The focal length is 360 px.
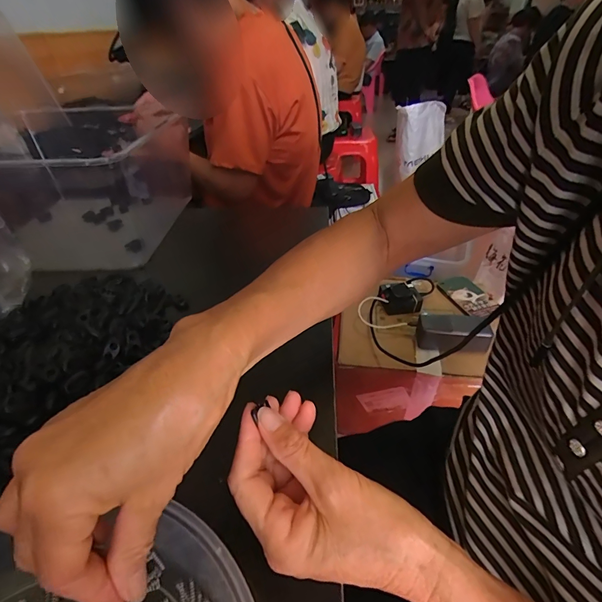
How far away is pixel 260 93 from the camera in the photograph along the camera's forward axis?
640 mm

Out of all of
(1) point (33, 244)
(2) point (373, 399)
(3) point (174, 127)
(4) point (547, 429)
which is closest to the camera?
(4) point (547, 429)

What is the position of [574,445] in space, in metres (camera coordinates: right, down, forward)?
(0.157, 0.084, 0.209)

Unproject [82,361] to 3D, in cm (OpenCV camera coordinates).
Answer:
(-18.4, 5.1, 30.5)

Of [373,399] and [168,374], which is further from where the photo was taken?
[373,399]

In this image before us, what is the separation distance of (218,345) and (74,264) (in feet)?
2.037

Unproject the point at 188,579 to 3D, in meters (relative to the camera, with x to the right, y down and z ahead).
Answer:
(-0.064, 0.160, 0.209)

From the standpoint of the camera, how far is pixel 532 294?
0.264 metres

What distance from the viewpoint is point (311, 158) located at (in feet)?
2.757

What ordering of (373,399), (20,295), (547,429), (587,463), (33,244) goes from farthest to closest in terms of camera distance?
(373,399) > (33,244) > (20,295) > (547,429) > (587,463)

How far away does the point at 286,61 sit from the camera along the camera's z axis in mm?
816

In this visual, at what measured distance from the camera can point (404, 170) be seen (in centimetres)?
177.2

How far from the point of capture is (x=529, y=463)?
0.896 ft

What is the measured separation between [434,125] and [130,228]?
159.9cm

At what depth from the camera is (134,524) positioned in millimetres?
166

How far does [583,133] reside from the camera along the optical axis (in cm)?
19.8

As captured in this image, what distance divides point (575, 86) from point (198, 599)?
35.2 centimetres

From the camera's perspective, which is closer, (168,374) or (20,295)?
(168,374)

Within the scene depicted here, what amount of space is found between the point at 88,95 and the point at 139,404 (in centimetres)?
130.9

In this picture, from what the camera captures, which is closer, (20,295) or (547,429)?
(547,429)

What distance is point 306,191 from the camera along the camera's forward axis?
0.858 meters

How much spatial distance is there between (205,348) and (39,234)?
60.2 cm

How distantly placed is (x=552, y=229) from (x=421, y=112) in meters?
1.629
